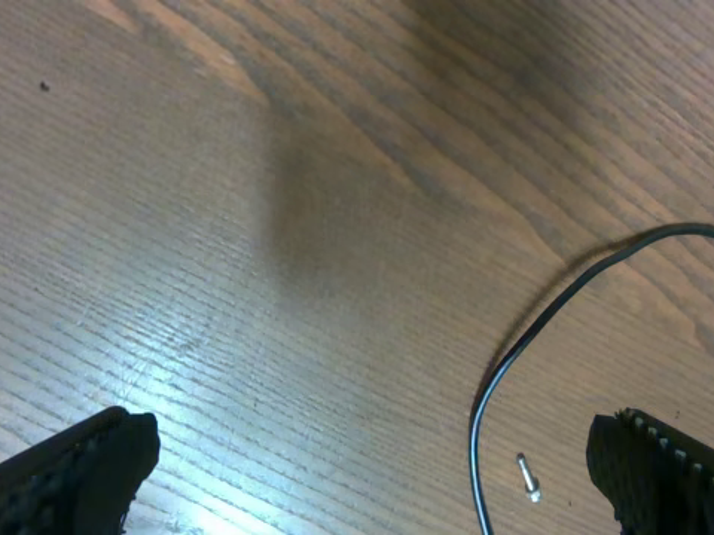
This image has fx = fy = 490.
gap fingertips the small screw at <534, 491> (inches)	7.3
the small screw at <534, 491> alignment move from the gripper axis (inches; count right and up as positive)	(3.2, -5.3)
